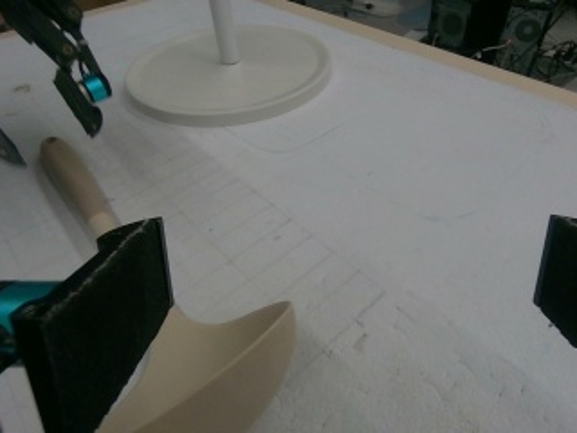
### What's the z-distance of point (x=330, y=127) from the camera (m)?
Somewhere near 0.328 m.

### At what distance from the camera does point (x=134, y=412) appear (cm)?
Its depth is about 17.7 cm.

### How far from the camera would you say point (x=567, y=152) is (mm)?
Roughly 281 mm from the viewpoint.

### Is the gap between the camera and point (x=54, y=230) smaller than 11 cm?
no

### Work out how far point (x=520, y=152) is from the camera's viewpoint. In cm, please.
I'd estimate 28.5 cm.

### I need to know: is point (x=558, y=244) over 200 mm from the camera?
no

